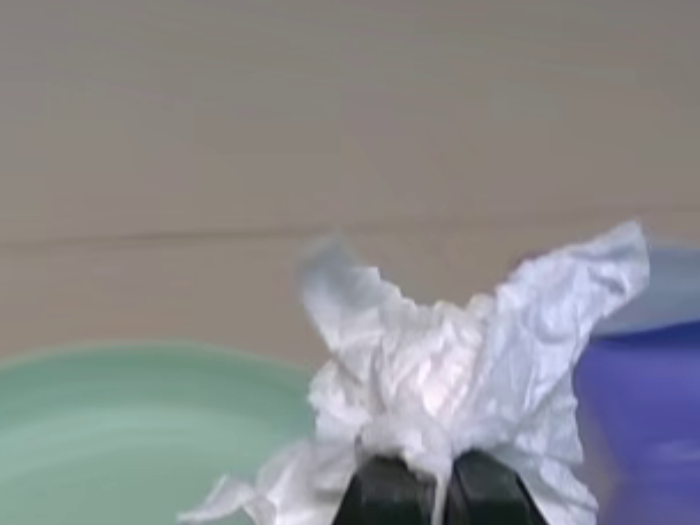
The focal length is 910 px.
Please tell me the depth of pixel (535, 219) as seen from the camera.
40.4 centimetres
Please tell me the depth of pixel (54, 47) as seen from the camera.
53.0 centimetres
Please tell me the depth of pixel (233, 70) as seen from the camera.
51.4 centimetres
